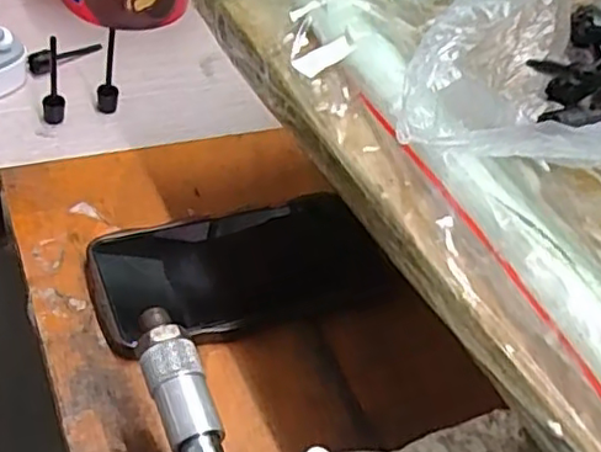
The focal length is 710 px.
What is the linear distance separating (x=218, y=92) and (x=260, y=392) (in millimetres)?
249

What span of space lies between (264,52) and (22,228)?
0.176 meters

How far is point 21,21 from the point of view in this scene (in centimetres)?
56.4

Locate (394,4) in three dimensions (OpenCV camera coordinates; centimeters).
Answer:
(4.1, -10.2, 34.6)

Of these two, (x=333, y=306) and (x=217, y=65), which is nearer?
(x=333, y=306)

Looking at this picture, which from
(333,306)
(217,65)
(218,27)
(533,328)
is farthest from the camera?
(217,65)

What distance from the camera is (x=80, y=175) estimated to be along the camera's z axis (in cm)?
43.1

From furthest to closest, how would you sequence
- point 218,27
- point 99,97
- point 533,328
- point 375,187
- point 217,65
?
point 217,65, point 99,97, point 218,27, point 375,187, point 533,328

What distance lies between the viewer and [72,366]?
340 mm

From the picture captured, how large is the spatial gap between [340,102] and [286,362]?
14.6 cm

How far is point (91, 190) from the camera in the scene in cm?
42.1

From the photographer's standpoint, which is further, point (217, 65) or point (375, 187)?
point (217, 65)

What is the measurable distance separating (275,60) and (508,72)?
0.094 meters

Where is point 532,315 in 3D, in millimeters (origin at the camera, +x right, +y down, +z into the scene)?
(69, 28, 234)

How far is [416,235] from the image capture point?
258 mm

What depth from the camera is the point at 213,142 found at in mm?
487

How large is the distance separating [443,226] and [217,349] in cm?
15.9

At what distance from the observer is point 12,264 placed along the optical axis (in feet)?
4.079

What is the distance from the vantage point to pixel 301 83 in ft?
1.023

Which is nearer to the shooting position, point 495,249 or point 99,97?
point 495,249

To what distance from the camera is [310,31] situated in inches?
12.73

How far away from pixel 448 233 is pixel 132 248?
7.51 inches

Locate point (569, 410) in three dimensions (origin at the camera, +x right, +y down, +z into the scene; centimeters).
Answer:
(7.4, 5.3, 21.9)
